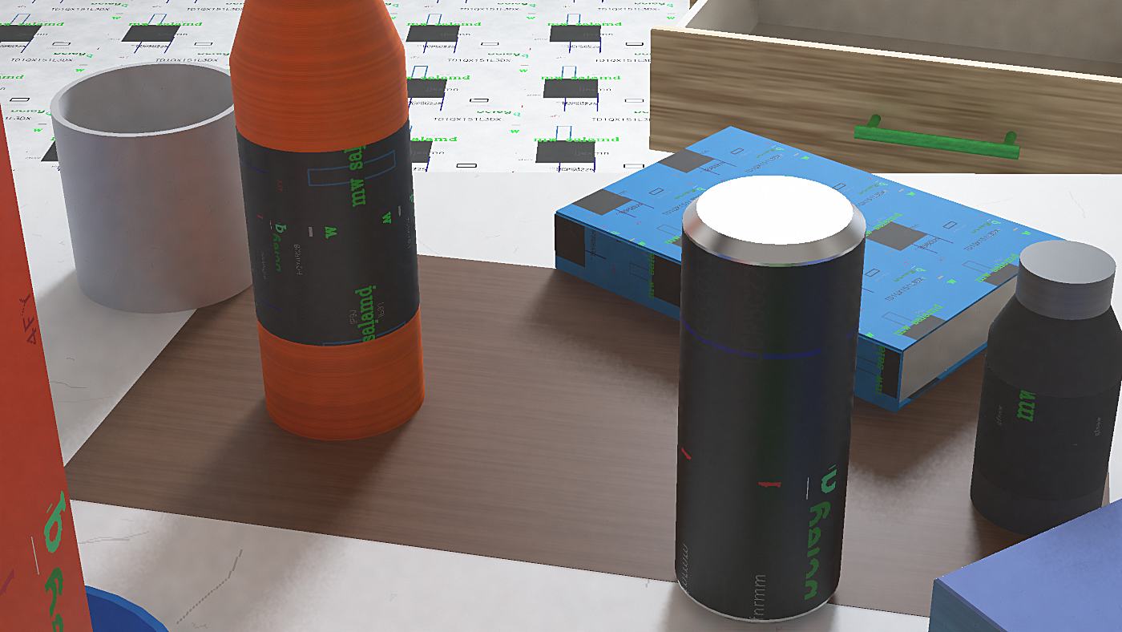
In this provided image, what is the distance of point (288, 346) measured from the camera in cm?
66.0

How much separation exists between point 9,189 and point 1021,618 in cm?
29.6

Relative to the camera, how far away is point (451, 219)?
83.2cm

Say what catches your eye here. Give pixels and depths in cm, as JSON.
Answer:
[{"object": "can", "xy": [765, 395], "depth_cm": 53.4}, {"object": "mug", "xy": [153, 186], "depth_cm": 73.2}]

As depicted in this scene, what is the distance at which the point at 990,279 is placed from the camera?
0.719 m

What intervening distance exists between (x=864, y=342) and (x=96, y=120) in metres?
0.338

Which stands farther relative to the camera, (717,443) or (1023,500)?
(1023,500)

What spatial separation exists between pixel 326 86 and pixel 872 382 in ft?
0.762

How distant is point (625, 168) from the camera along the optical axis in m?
2.775

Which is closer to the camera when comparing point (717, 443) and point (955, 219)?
point (717, 443)

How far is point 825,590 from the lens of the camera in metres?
0.579

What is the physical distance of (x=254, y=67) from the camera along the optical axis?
2.007ft

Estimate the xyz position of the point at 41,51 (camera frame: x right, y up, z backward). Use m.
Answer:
(-0.908, 0.461, -3.226)

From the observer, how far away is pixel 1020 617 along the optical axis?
49.1cm

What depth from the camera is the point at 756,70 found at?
4.864 ft

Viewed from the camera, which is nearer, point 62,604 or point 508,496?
point 62,604

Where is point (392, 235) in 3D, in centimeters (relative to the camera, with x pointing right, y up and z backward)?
(-5.9, 2.8, -64.6)

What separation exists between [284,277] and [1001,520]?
25.9 cm
